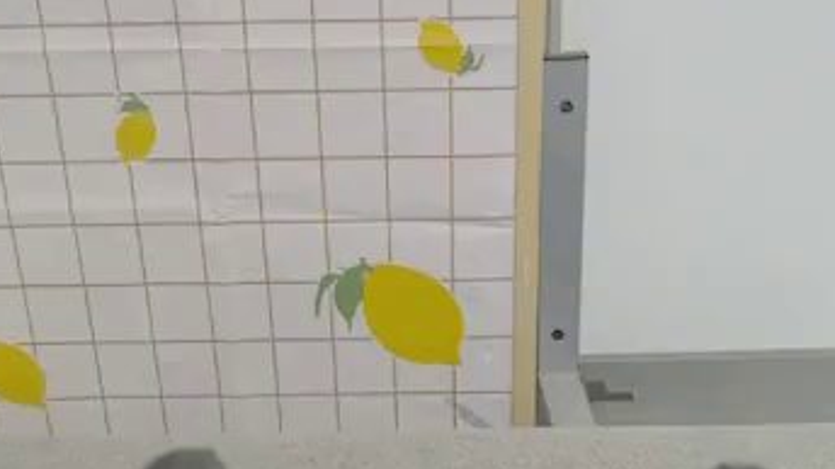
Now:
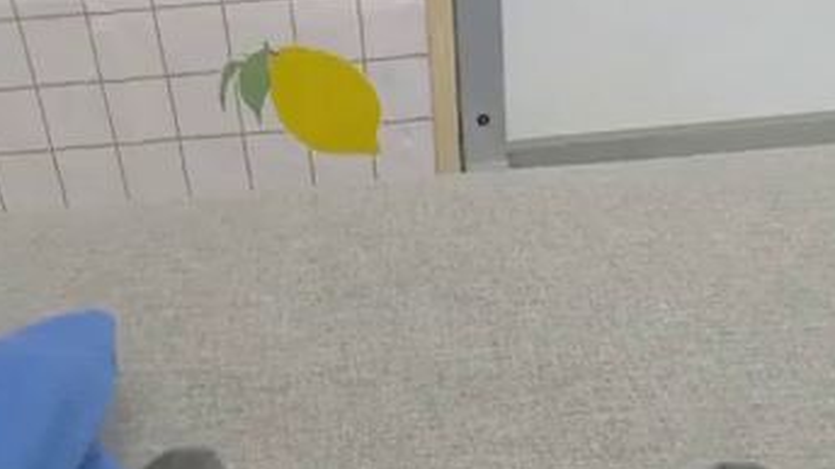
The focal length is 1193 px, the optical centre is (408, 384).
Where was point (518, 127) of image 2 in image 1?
[590, 343]
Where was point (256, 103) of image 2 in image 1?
[348, 312]
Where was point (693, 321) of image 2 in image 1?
out of view
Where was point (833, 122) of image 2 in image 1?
out of view
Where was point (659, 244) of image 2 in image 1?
out of view
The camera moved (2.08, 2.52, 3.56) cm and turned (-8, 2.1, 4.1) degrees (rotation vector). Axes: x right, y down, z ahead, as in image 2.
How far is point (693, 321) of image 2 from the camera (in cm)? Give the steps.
Match in image 1: out of view, so can't triangulate
Depth ~ 30.9 cm
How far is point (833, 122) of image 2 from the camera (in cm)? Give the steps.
Match in image 1: out of view, so can't triangulate
Depth ~ 102.5 cm
